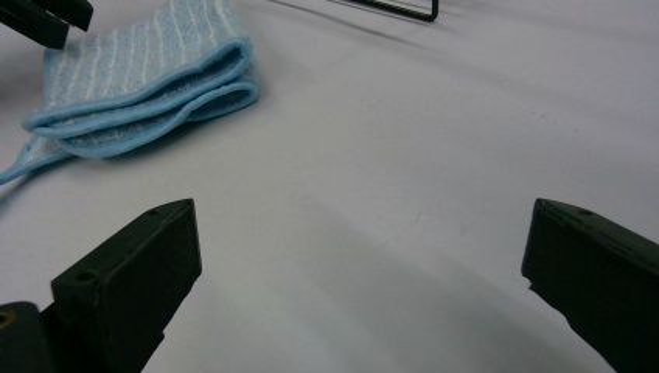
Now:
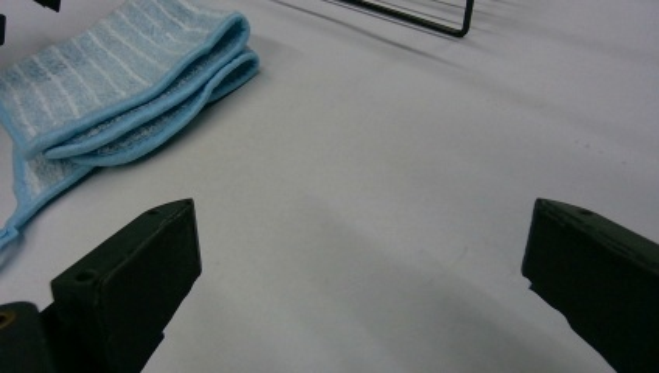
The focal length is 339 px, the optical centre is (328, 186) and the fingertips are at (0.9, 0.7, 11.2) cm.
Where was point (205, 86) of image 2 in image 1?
[184, 106]
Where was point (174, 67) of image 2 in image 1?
[160, 79]
